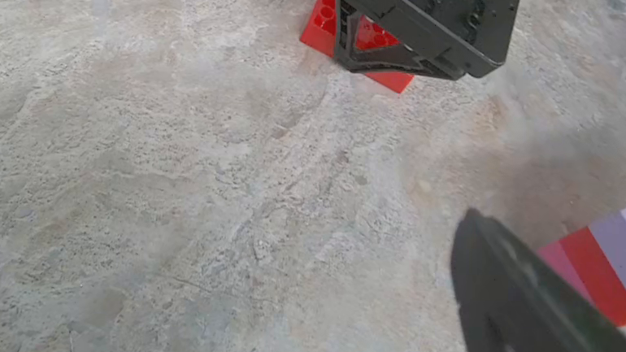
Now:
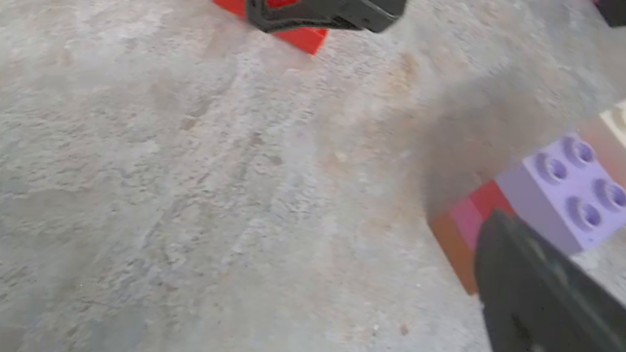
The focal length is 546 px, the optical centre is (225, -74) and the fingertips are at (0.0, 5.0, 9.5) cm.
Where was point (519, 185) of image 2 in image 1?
[614, 235]
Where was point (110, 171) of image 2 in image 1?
[206, 165]
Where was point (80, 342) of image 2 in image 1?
[174, 316]
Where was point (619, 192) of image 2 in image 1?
out of view
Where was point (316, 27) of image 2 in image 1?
[404, 71]
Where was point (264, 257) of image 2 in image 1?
[346, 269]
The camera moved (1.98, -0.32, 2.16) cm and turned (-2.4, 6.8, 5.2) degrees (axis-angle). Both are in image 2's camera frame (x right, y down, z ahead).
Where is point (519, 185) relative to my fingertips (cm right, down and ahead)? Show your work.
In image 1: (614, 235)
Lens distortion: small, but non-square pixels can throw off triangulation
Estimated depth: about 20.6 cm
Right of the camera: about 11.1 cm
Down from the camera: about 9.2 cm
Offset = (right, down, depth) - fingertips = (11.1, 9.2, 20.6) - (0.0, 5.0, 9.5) = (11.1, 4.2, 11.1) cm
Between the fingers? no
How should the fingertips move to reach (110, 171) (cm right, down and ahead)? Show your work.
In image 1: (206, 165)
Lens distortion: small
Without the rotation = (206, 165) rotated by (2.4, -6.8, -5.2) degrees = (162, 144)
Shift in x = 162 - 110 = 52 px
Pixels from centre = 162 - 225 = -63 px
Depth = (focal length * move right - pixels from centre * move ahead) / shift = (546 * 1.98 - (-63) * 2.16) / 52 = (1081.08 - (-136.08)) / 52 = 1217.16 / 52 = 23.4 cm
Right of the camera: about -4.9 cm
Down from the camera: about 9.8 cm
Offset = (right, down, depth) - fingertips = (-4.9, 9.8, 23.4) - (0.0, 5.0, 9.5) = (-4.9, 4.8, 13.9) cm
Between the fingers? no
